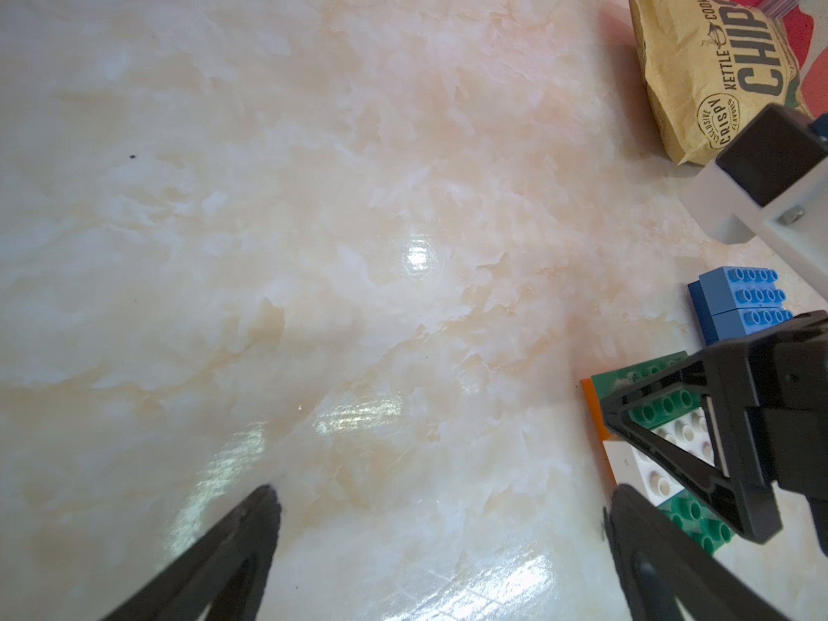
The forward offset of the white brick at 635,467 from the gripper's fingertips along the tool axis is 6.3 centimeters.
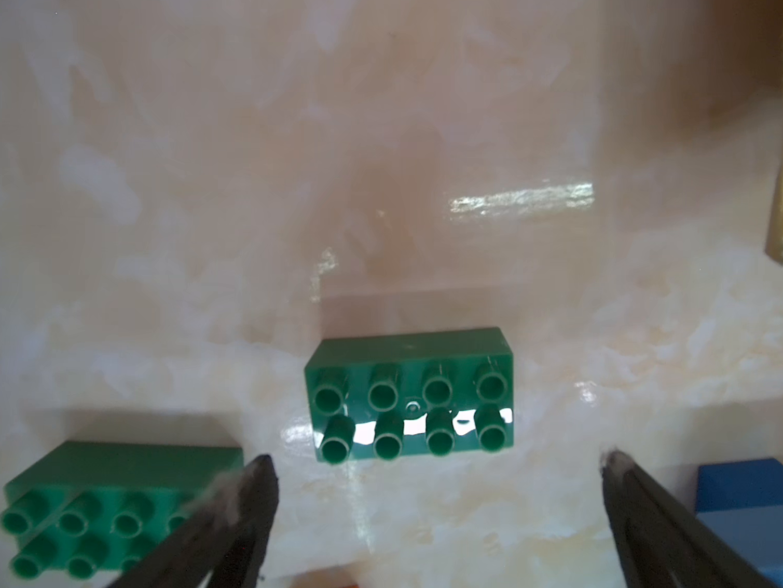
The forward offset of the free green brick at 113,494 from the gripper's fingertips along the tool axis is 0.8 centimeters.
